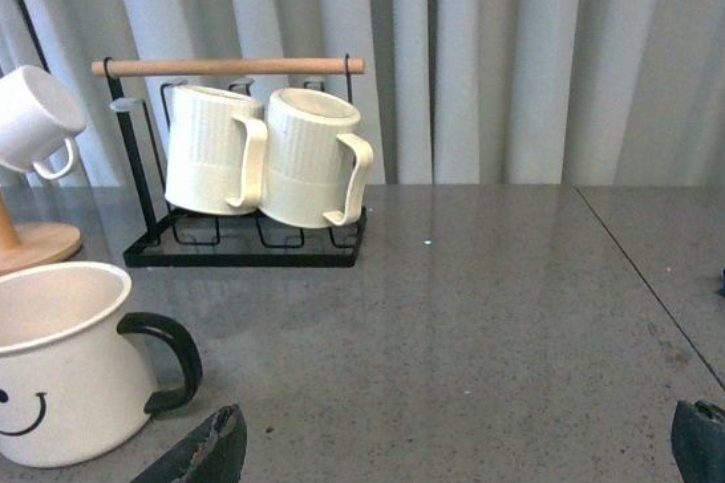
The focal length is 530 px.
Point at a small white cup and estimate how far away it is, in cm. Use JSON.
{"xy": [29, 114], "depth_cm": 44.8}
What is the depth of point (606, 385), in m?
0.35
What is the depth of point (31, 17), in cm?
61.7
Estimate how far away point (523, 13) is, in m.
0.63
